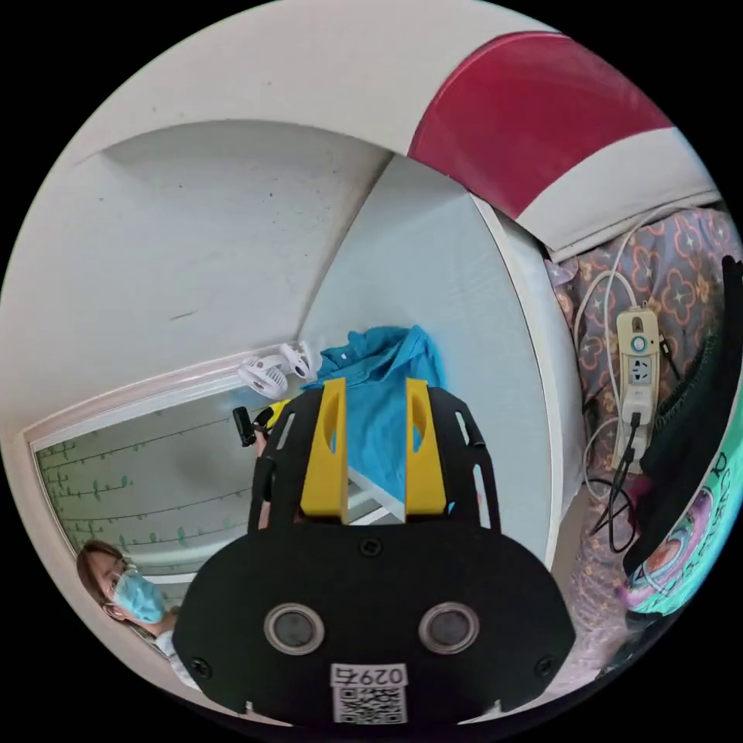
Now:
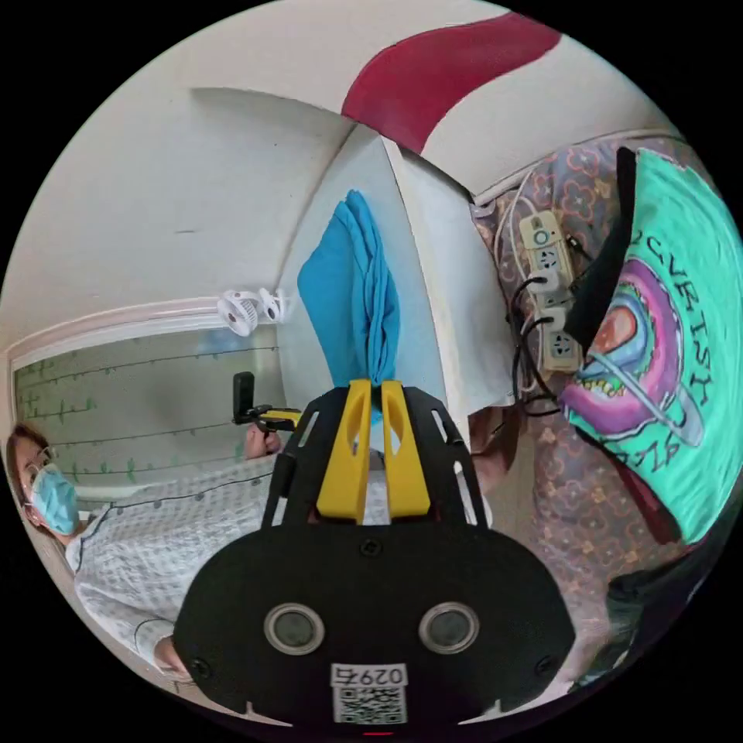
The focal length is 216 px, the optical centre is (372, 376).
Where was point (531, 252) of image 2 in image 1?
[625, 357]
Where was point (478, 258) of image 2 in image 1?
[565, 351]
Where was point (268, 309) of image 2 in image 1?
[296, 367]
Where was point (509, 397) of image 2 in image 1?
[575, 490]
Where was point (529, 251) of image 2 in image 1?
[623, 355]
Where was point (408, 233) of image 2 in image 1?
[542, 434]
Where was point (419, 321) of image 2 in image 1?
[532, 520]
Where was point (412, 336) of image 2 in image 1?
[521, 525]
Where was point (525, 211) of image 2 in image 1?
[621, 296]
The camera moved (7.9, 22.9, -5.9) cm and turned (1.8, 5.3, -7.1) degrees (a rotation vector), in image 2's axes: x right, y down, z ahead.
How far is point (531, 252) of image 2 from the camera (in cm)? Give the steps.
Same point in image 1: (625, 357)
Lens distortion: too large to triangulate
Estimated depth ≈ 26.7 cm
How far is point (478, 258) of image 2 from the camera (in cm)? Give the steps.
Same point in image 1: (565, 351)
Lens distortion: too large to triangulate
Estimated depth ≈ 34.5 cm
